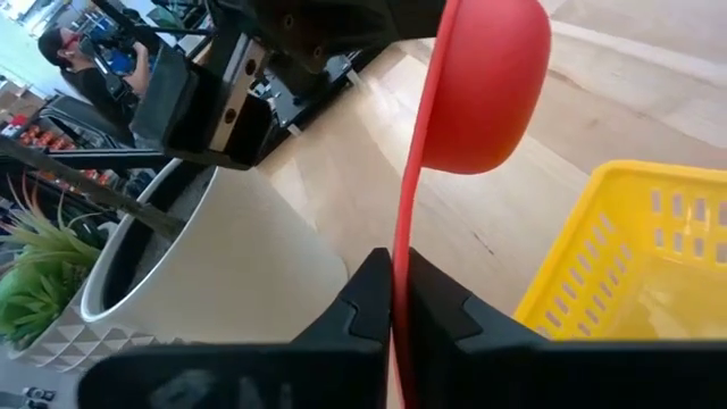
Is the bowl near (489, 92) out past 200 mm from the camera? no
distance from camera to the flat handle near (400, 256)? 89 mm
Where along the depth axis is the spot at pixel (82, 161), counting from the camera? 457 mm
